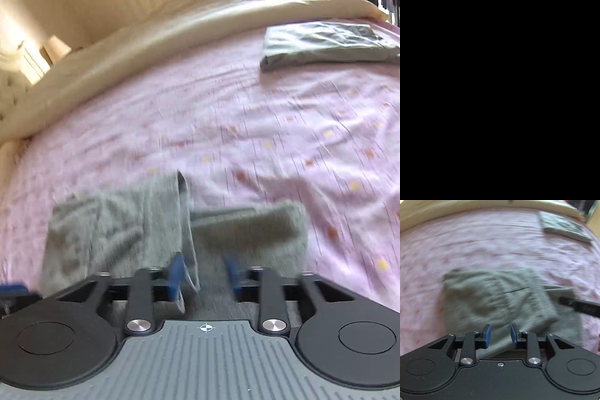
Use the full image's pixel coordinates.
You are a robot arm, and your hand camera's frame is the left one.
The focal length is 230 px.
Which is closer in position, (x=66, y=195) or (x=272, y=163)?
(x=272, y=163)

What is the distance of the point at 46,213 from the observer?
394 millimetres

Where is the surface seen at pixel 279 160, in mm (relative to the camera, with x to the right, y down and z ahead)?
(90, -46, 247)

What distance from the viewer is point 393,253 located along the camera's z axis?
143mm

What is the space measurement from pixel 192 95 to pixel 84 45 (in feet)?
7.562

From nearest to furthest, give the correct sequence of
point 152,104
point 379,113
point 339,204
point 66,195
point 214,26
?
point 339,204
point 379,113
point 66,195
point 152,104
point 214,26

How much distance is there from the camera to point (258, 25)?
51.5cm

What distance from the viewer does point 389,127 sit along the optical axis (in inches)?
8.19

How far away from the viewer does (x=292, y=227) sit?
17.8 cm

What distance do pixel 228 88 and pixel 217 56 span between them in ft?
0.629

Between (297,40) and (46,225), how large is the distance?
2.049 ft

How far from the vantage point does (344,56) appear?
0.301m

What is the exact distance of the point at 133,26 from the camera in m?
0.959

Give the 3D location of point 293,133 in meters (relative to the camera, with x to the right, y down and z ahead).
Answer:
(0.116, -0.084, 0.262)

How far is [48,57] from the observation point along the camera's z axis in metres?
1.335

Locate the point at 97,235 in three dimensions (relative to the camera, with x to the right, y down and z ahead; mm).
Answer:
(-106, 36, 219)

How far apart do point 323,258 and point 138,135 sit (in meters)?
0.356

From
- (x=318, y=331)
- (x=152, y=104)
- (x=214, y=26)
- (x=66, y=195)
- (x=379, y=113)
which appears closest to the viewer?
(x=318, y=331)

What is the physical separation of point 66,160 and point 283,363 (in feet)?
1.905

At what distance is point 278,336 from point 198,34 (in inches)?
28.91

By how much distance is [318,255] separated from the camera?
0.577 feet

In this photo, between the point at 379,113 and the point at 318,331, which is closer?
the point at 318,331

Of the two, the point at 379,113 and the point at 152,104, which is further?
the point at 152,104
